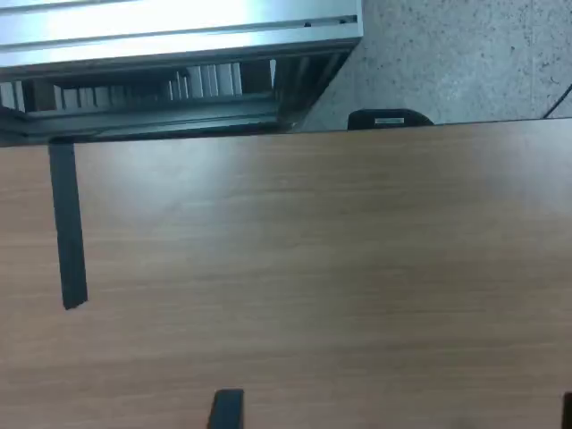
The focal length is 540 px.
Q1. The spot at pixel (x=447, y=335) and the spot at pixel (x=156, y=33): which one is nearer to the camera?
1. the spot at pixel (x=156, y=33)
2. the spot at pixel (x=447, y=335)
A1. 1

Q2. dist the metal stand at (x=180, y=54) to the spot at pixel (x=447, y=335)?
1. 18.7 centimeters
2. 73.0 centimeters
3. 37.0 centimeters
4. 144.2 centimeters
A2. 3

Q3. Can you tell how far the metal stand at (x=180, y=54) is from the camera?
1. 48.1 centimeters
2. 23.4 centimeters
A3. 1

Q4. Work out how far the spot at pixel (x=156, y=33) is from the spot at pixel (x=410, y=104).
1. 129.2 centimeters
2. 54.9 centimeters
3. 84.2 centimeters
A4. 3

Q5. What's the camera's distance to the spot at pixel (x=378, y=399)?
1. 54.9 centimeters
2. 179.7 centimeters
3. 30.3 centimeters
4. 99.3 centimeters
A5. 1

